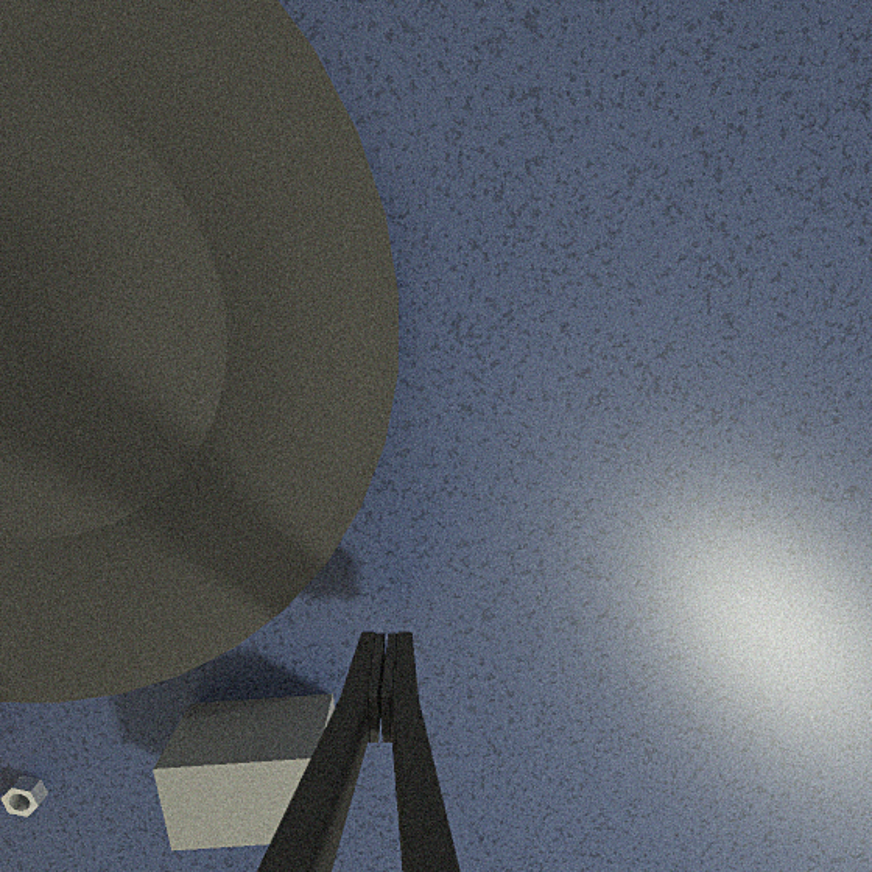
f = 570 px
how far do the fingers have to go forward to get to the nut at pixel column 25, row 796 0.017 m
So is the surface at column 534, row 408 closer to the fingertips, or the block at pixel column 237, row 768? the block at pixel column 237, row 768
With depth held fixed, what translation aligns the gripper with the nut at pixel column 25, row 796? 0.115 m left / 0.062 m down
what sideways move puts the gripper in line with the surface at column 36, row 206? 0.080 m left
